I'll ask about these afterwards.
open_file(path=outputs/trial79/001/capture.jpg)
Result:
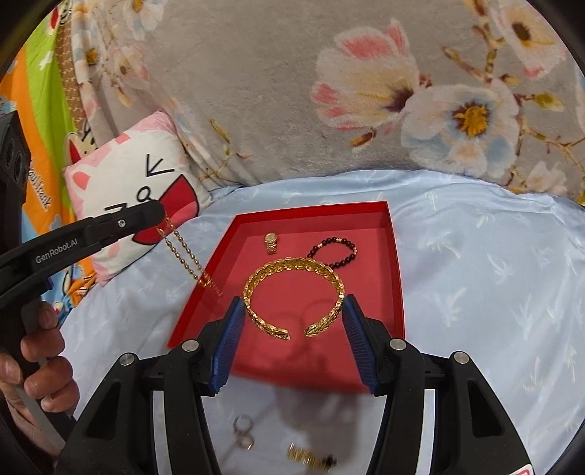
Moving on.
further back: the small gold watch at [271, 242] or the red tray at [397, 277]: The small gold watch.
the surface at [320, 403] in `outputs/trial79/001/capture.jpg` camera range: 178 mm.
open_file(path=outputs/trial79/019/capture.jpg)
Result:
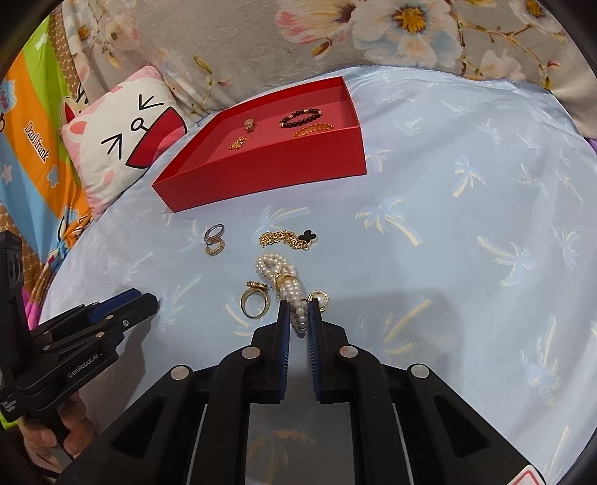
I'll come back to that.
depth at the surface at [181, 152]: 279 mm.
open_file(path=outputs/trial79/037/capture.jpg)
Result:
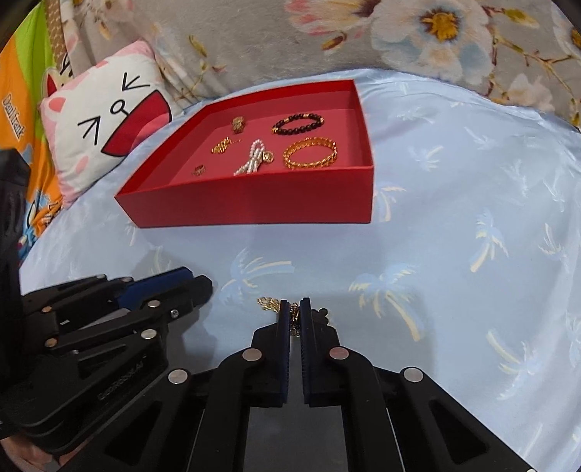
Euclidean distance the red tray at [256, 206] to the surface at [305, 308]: 90 mm.
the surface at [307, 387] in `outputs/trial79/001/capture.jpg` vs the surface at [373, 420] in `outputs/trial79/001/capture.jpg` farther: The surface at [307, 387] in `outputs/trial79/001/capture.jpg`.
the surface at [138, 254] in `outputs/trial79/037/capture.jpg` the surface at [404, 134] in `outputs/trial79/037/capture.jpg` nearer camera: The surface at [138, 254] in `outputs/trial79/037/capture.jpg`.
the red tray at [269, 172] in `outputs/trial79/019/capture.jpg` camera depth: 208 mm.
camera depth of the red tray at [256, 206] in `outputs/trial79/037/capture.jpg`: 174 mm.
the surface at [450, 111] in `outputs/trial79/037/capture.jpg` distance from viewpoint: 238 mm.
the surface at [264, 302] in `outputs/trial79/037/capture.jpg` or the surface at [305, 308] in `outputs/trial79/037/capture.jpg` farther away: The surface at [264, 302] in `outputs/trial79/037/capture.jpg`.
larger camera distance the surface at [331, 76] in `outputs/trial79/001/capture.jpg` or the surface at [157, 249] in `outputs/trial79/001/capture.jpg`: The surface at [157, 249] in `outputs/trial79/001/capture.jpg`.
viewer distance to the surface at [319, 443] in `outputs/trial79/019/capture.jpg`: 83 mm.
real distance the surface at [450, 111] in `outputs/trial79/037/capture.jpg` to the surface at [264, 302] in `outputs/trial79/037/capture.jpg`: 330 mm.
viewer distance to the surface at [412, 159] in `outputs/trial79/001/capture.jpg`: 340 mm.
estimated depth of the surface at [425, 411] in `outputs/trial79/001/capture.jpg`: 140 mm.
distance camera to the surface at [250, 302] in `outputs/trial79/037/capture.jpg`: 145 mm.
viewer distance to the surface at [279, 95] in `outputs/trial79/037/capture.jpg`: 317 mm.
